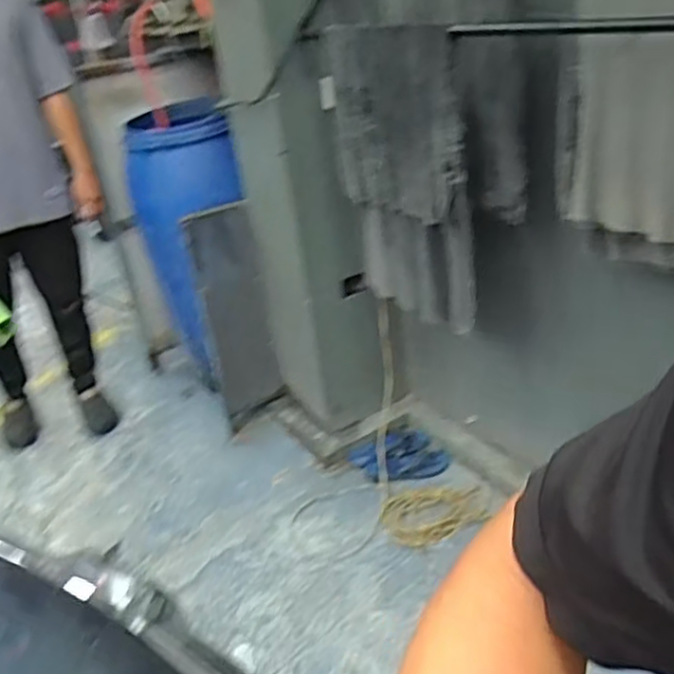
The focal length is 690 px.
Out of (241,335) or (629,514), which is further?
(241,335)

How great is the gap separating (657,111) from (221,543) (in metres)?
1.414

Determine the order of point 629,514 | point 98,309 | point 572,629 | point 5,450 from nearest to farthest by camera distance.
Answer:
point 629,514 → point 572,629 → point 5,450 → point 98,309

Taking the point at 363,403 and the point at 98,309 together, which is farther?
the point at 98,309

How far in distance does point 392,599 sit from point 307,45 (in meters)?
1.282

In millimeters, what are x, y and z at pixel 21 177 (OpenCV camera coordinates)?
(-888, -448, 1930)

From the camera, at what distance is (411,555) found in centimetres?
170.3

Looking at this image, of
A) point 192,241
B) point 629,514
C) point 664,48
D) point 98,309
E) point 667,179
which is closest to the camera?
point 629,514

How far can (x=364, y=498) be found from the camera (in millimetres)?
1889

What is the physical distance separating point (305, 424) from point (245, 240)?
59.6cm

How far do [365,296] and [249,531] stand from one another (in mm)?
697

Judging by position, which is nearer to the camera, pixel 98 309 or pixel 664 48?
pixel 664 48

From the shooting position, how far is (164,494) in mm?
2036

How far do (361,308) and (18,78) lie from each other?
111.5 cm

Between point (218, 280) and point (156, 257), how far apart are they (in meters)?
0.326

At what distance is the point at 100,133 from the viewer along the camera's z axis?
2109 mm

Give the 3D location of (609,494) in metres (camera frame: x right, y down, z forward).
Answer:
(0.110, 0.064, 0.285)

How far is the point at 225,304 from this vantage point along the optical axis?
6.652 ft

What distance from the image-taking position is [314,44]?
153.6cm

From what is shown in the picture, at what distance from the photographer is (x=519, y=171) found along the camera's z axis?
1.387m

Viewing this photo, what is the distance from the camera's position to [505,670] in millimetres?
314

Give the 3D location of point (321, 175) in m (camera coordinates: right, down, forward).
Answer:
(-0.038, -0.395, 1.686)

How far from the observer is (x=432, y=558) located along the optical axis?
5.511ft
